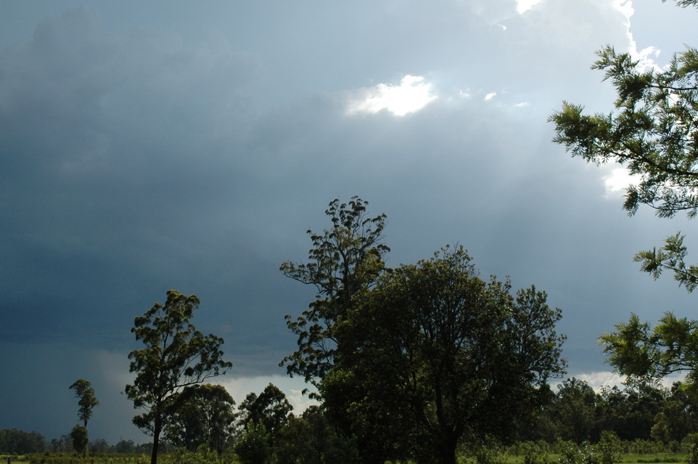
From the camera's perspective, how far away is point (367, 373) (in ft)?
81.1

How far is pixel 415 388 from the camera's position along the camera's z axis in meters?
25.4

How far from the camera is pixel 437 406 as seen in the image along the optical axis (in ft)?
80.5

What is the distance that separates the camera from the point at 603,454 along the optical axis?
71.3 feet

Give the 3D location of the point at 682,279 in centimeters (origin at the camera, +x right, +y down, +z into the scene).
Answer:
(408, 58, 613)

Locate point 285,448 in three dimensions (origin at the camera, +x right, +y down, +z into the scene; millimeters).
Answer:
(-2406, 8106, 18482)

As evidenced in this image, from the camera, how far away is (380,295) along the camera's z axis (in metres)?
25.4

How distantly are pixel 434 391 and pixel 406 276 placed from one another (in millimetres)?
6379

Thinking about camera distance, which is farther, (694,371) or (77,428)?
(77,428)

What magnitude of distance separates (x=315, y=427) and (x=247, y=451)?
266cm

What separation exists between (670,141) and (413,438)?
22452 mm

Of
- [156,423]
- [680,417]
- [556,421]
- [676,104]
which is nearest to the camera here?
[676,104]

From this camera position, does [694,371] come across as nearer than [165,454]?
Yes

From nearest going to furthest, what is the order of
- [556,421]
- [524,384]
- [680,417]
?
[524,384]
[680,417]
[556,421]

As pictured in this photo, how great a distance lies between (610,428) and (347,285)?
6149 cm

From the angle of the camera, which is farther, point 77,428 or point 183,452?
point 77,428

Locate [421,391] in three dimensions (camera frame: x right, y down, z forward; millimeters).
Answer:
(3775, 8307, 25822)

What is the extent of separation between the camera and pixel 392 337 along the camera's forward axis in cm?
2530

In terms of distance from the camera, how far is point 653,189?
6.50m

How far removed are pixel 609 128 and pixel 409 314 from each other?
19.4 m

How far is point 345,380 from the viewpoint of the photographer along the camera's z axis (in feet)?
99.3

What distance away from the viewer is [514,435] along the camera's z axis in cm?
2597

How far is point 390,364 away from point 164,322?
108 ft
